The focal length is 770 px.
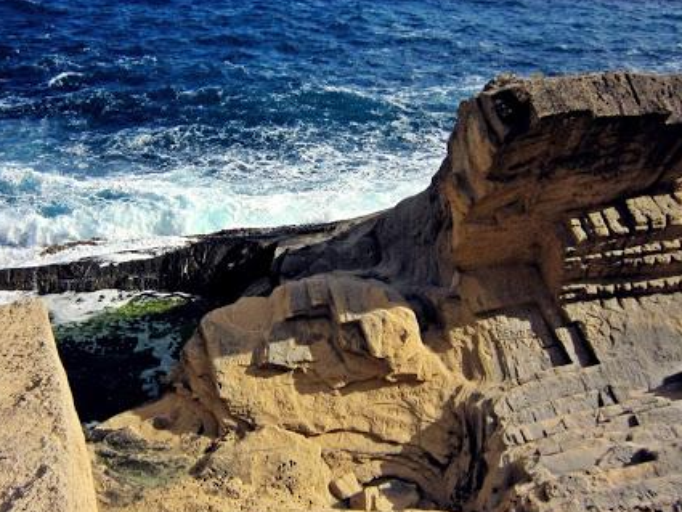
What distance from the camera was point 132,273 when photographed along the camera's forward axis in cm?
894

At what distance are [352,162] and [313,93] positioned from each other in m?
3.04

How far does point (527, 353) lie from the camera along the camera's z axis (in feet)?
19.8

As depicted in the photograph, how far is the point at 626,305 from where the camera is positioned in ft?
20.0

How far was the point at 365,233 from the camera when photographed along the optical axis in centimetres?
758

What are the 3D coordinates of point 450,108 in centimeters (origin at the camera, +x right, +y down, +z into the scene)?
(220, -298, 1573)

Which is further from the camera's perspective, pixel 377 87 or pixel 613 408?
pixel 377 87

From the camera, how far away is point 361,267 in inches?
286

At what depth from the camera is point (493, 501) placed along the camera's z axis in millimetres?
4872

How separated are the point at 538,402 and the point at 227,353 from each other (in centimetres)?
230

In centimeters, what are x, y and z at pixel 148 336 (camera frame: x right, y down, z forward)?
(-206, 86, 816)

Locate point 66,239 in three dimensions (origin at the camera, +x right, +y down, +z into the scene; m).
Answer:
(-3.99, -0.23, 11.05)

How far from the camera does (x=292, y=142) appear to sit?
1422cm

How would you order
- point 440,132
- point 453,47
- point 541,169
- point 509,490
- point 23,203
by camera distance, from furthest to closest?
1. point 453,47
2. point 440,132
3. point 23,203
4. point 541,169
5. point 509,490

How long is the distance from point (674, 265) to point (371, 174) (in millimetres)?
7569

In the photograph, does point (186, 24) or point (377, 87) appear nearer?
point (377, 87)

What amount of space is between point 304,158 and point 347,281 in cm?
774

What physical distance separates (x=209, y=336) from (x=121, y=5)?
17.1m

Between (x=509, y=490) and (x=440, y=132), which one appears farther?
(x=440, y=132)

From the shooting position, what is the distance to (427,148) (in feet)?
46.7

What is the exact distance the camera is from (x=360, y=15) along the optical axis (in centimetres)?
2090

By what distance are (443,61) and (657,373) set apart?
13.4 meters

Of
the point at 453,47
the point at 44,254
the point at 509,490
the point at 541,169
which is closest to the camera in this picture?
the point at 509,490
